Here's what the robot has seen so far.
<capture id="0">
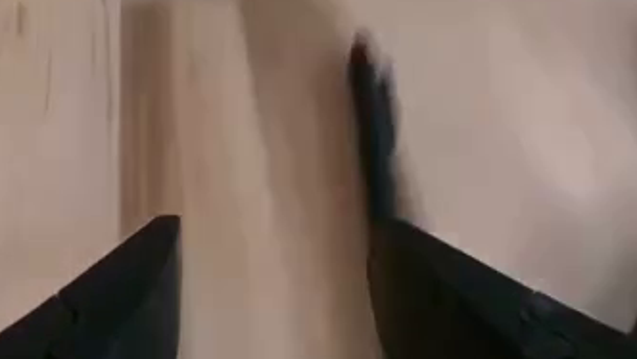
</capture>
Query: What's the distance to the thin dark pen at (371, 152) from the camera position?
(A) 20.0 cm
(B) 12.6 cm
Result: (A)
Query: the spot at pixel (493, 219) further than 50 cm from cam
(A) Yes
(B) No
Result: (B)
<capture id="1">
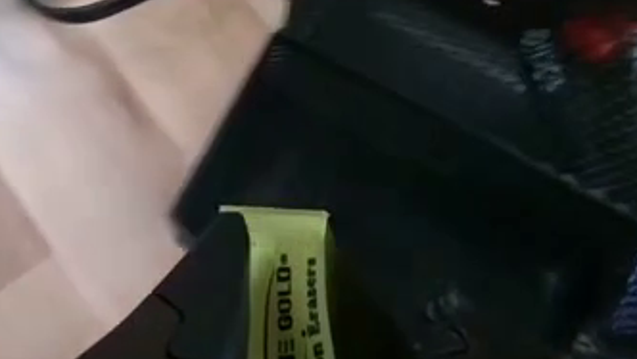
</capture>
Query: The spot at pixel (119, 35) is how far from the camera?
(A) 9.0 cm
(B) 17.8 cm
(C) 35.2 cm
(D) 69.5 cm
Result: (B)
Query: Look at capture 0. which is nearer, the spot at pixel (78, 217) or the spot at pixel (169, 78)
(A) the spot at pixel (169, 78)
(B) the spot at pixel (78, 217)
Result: (B)
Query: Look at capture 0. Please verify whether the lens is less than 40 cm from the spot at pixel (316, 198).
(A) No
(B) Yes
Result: (B)
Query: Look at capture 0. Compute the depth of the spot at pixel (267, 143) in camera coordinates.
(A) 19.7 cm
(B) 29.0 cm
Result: (A)
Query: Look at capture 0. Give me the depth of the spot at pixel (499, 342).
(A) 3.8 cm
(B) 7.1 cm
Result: (B)
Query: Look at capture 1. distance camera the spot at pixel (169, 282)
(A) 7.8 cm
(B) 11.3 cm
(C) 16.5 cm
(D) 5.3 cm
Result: (A)
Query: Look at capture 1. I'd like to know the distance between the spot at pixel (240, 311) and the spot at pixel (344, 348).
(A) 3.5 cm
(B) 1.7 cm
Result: (B)
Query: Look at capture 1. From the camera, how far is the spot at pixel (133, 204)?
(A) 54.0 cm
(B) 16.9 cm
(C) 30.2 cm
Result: (B)
